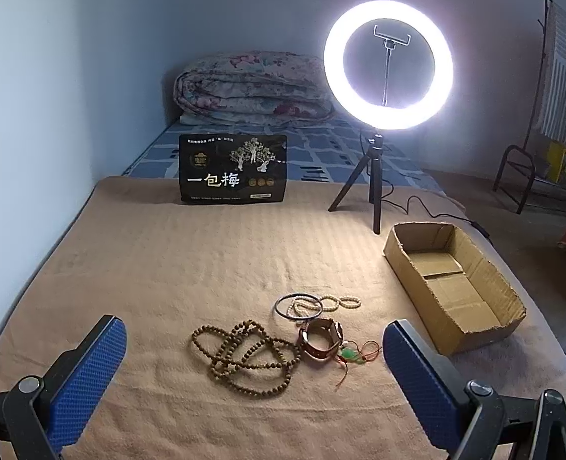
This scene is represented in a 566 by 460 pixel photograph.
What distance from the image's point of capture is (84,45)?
504 mm

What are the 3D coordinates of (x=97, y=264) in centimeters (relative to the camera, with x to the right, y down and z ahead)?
(-31.8, 5.9, 46.1)

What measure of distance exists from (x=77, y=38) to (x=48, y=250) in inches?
18.38

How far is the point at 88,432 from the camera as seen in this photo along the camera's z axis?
0.774ft

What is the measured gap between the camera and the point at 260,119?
1275 millimetres

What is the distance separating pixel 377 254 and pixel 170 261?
1.233 feet

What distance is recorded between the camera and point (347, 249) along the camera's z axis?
574mm

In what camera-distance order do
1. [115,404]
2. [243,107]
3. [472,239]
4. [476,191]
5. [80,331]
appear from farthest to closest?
[476,191]
[243,107]
[472,239]
[80,331]
[115,404]

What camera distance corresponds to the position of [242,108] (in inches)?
48.67

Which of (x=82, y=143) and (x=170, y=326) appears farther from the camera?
(x=82, y=143)

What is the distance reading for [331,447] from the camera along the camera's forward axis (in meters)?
0.27

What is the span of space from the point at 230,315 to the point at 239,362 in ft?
0.28

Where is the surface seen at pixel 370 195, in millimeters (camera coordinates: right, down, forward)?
(216, -85, 740)

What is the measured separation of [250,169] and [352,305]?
0.36 m

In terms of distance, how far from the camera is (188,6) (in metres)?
1.21

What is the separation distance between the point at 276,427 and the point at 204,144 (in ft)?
1.76

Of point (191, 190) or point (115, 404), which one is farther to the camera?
point (191, 190)

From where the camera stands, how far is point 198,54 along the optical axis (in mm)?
1357

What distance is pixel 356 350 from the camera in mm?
384

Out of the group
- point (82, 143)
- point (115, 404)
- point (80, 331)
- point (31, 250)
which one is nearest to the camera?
point (115, 404)

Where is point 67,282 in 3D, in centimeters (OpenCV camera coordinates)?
(-35.0, 8.7, 41.1)

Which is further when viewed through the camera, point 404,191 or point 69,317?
point 404,191

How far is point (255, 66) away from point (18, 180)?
103.3cm
